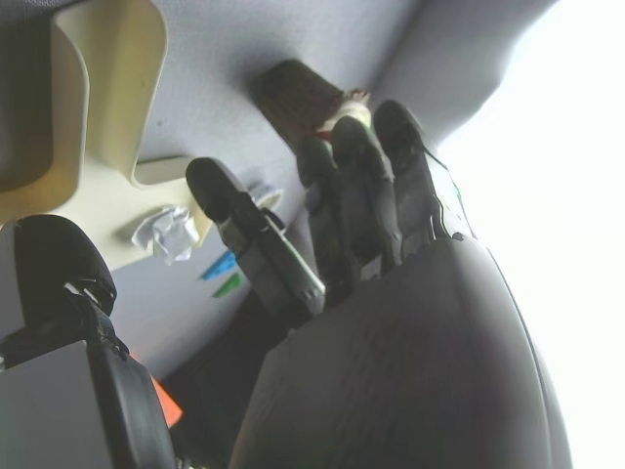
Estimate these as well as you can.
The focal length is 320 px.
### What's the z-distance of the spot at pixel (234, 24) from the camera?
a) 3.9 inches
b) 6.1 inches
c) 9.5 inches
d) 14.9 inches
b

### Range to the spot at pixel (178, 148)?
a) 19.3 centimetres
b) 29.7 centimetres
a

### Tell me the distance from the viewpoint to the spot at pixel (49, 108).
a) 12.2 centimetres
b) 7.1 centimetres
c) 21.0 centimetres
a

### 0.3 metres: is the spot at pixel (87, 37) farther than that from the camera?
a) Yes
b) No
b

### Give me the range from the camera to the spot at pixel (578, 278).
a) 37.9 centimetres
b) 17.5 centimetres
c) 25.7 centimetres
a

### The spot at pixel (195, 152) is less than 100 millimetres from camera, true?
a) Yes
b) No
b

